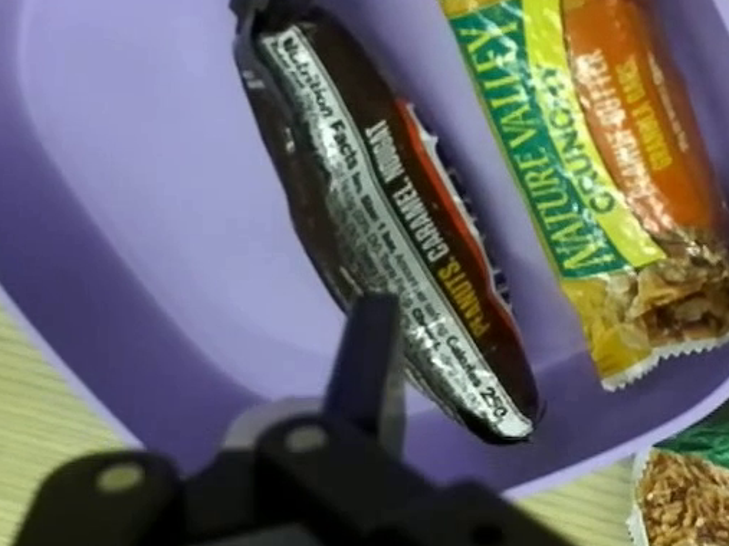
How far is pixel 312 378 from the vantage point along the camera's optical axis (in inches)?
11.71

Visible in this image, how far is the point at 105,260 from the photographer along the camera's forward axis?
0.286 metres

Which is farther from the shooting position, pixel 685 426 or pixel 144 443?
pixel 144 443

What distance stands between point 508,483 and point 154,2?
14.6 cm

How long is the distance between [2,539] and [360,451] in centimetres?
28.1

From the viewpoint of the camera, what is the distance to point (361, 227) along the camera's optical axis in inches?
9.31

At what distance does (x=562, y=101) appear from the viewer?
21.0 centimetres

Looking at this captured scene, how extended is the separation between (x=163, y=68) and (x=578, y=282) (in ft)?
0.371

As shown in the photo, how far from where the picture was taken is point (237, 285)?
0.288 meters

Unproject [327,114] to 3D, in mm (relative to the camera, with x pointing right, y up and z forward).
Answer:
(-8, 34, 223)

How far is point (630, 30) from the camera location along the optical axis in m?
0.201

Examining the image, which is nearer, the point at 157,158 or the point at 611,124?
the point at 611,124

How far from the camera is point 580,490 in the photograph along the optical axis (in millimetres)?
301

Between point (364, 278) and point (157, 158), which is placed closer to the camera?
point (364, 278)

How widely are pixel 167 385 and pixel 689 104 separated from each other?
0.508ft

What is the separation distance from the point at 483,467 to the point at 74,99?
0.139 metres

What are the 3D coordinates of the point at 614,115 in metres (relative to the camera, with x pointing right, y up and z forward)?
(0.051, 0.032, 0.208)

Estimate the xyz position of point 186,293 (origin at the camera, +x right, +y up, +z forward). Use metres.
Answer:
(-0.047, -0.005, 0.293)

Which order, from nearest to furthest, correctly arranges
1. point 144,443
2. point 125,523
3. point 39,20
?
point 125,523 → point 39,20 → point 144,443

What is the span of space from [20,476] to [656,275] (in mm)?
214

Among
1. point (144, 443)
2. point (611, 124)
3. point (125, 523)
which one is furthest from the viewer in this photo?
point (144, 443)

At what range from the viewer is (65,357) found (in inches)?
10.73

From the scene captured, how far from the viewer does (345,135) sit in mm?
225
